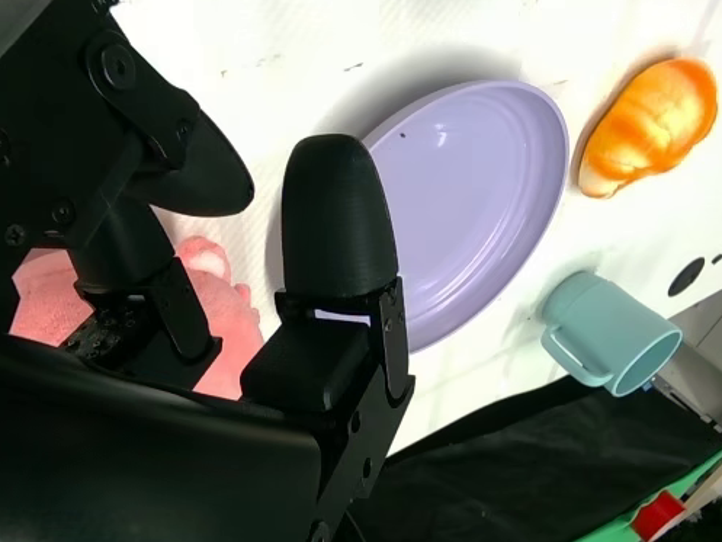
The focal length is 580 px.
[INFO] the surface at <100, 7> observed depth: 8 centimeters
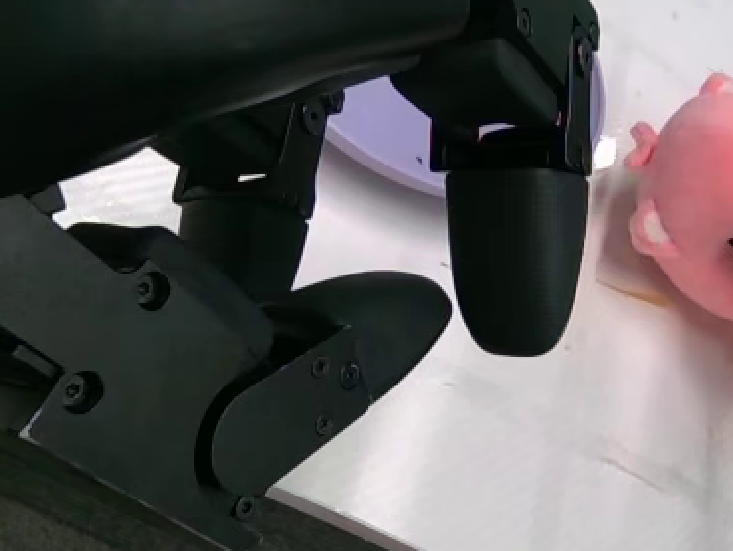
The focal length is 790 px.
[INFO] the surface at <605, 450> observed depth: 33 centimeters
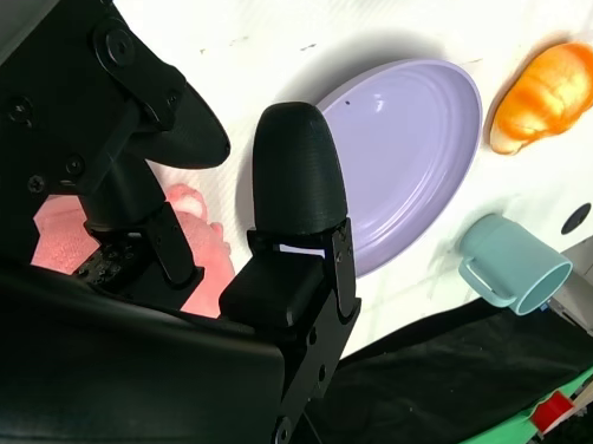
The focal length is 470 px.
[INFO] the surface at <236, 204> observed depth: 32 centimeters
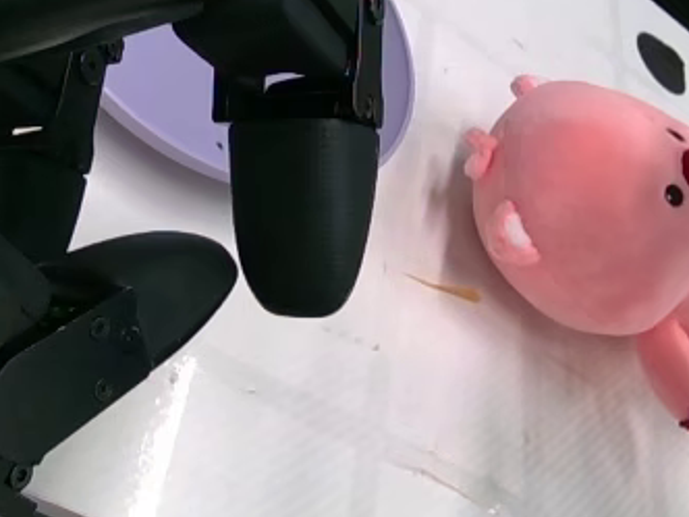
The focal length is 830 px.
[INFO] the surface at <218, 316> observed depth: 31 centimeters
